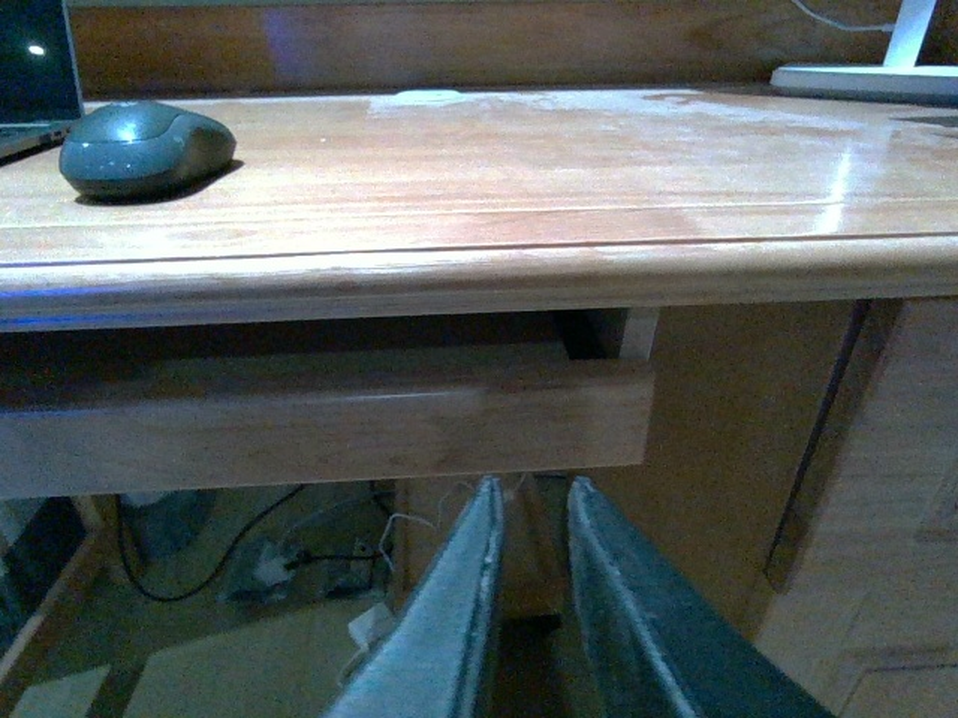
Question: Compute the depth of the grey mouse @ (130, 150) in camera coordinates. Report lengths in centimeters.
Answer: It's roughly 26 cm from the lens.

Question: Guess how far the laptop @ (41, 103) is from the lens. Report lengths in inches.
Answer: Roughly 16 in from the viewpoint.

